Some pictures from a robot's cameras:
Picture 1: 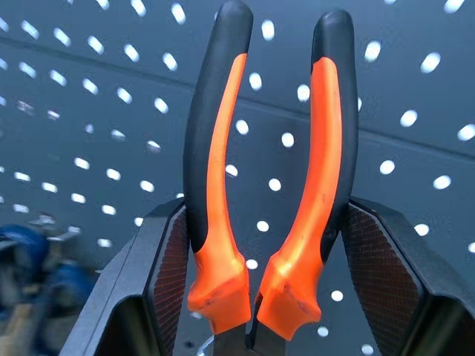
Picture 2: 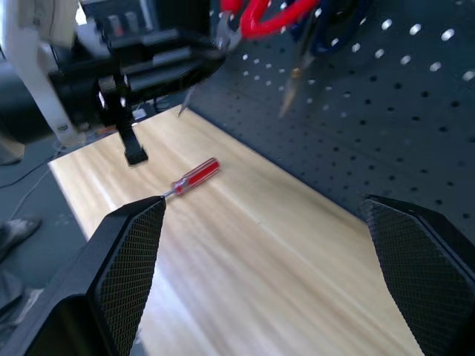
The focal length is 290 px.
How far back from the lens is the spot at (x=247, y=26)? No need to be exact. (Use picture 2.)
Approximately 19cm.
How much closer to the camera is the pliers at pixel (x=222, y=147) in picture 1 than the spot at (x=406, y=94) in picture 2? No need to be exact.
16cm.
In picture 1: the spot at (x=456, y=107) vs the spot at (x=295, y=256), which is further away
The spot at (x=456, y=107).
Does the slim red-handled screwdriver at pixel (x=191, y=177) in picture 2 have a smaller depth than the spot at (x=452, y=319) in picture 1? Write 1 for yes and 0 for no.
0
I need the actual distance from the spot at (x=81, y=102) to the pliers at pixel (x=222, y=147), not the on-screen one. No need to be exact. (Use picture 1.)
Approximately 11cm.
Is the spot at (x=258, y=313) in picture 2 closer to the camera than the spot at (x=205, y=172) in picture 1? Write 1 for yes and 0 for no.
0
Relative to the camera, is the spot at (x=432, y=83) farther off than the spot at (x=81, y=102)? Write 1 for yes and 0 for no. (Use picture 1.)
0
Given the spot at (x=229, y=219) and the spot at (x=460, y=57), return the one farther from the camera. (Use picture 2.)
The spot at (x=229, y=219).
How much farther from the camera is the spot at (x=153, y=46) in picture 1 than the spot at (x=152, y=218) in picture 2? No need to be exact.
5cm.
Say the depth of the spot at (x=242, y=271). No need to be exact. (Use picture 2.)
Approximately 34cm.
